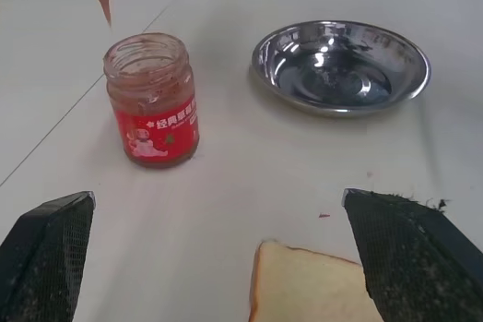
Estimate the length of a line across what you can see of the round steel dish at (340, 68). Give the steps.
Actual span ≈ 14.0 cm
Opposite edges: (250, 68), (430, 68)
Apparent span = 430 − 250 = 180 px
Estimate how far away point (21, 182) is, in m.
0.28
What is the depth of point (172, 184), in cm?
26.1
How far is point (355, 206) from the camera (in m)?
0.09
